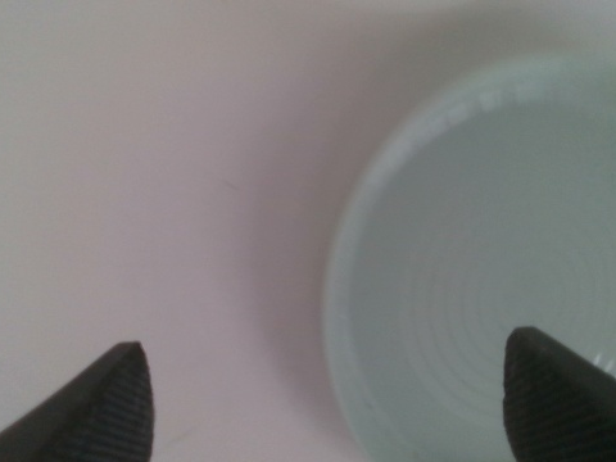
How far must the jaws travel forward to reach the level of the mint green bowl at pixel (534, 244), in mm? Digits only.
117
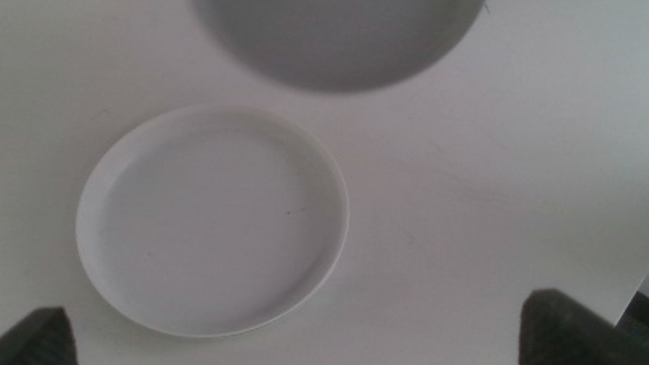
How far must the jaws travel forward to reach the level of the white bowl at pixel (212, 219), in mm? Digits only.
372
